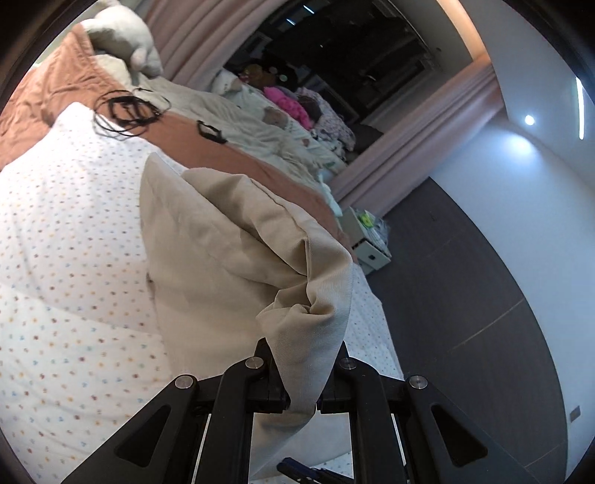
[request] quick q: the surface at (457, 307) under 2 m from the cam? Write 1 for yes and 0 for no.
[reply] 1
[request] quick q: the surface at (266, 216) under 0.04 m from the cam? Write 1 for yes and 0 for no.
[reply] 0
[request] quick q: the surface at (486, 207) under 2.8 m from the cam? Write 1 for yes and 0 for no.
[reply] 1
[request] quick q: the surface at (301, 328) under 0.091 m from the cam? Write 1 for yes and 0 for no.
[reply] 1
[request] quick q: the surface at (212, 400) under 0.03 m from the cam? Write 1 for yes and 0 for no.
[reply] 0
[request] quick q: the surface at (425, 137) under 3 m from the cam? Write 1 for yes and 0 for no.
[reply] 1
